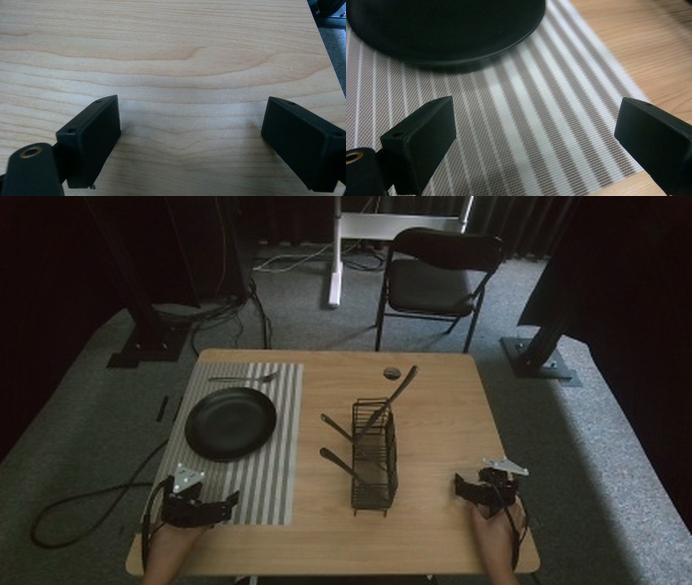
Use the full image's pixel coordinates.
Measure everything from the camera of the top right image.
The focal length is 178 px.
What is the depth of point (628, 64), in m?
0.205
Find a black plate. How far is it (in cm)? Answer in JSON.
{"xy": [448, 32], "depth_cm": 19.7}
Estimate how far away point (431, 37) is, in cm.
19.0
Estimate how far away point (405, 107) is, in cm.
15.7
